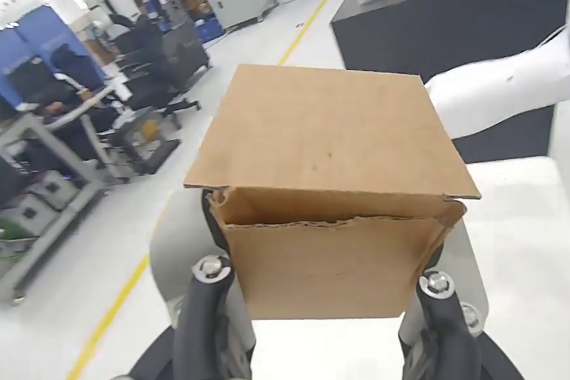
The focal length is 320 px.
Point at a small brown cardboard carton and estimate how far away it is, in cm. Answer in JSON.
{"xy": [337, 178], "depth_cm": 9.1}
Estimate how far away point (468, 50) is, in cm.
104.5
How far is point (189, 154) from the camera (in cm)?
284.7
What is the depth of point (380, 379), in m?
0.501
